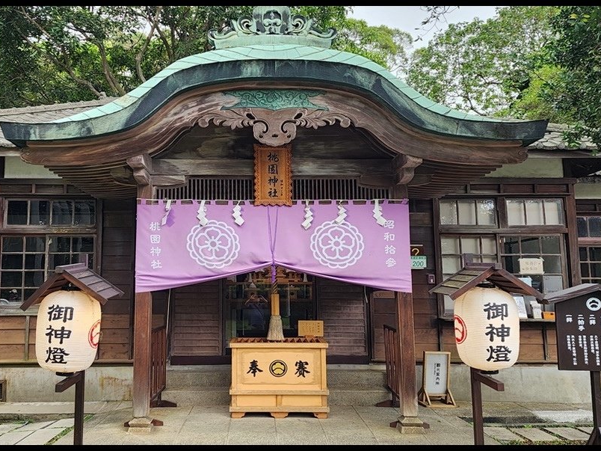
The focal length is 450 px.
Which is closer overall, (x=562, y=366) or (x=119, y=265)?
(x=562, y=366)

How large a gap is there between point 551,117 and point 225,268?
14900 millimetres

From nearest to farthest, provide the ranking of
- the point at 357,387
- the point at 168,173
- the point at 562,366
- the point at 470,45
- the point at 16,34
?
the point at 562,366 → the point at 168,173 → the point at 357,387 → the point at 16,34 → the point at 470,45

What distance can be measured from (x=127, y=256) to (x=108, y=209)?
3.13ft

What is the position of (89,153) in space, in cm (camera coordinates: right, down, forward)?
(-279, -95, 594)

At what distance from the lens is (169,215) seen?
20.7ft

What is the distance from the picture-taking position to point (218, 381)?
797 cm

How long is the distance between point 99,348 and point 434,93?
17.7 metres

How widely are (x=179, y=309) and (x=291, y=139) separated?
14.6ft

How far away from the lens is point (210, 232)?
6.30m

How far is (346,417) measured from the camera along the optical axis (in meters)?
6.90

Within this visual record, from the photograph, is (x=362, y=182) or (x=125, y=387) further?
(x=125, y=387)

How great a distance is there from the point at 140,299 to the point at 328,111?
3601 mm

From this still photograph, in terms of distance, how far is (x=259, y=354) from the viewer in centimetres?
690

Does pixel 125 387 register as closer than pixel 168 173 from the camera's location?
No

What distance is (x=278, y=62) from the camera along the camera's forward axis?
5.55 meters

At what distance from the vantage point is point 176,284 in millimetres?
6234

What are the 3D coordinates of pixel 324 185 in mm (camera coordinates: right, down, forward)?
(355, -599, 6801)

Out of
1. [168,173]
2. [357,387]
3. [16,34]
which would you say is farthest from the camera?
[16,34]

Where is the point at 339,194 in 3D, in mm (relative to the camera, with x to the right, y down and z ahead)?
(598, -480, 6867)

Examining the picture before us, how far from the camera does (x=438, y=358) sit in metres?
7.96

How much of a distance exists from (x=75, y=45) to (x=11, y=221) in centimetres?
859

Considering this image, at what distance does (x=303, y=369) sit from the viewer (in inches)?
269
